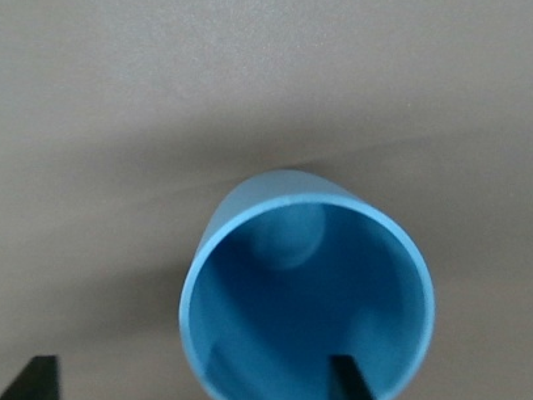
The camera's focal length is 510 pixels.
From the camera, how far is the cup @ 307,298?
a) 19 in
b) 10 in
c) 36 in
b
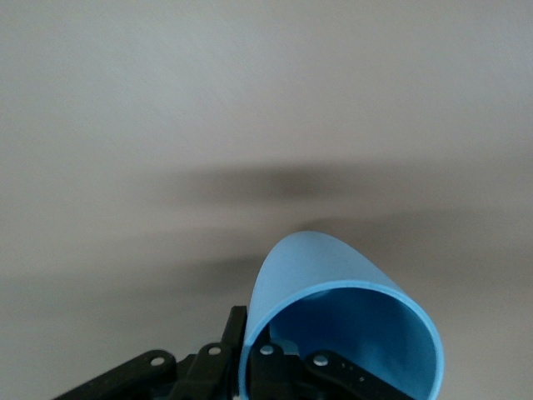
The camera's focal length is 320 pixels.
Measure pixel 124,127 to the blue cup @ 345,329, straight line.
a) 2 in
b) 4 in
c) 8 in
c
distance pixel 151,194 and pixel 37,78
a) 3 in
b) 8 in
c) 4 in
c
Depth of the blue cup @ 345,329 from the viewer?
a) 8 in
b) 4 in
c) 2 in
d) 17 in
a
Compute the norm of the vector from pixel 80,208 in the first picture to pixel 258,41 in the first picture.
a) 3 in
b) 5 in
b
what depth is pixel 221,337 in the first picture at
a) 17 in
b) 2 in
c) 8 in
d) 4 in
c
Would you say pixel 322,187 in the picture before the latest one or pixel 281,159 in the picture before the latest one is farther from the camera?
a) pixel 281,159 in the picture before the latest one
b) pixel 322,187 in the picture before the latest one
a
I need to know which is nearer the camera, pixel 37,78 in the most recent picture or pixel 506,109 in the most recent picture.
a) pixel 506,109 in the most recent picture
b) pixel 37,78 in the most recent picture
b
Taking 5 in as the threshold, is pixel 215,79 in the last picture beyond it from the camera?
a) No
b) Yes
b
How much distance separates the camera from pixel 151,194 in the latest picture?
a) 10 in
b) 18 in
a
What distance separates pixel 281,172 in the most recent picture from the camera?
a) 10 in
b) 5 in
a
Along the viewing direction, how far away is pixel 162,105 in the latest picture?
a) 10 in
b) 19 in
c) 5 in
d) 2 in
a
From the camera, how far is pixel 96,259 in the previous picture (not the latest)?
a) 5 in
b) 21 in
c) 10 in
c
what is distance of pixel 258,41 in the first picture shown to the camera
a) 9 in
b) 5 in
a
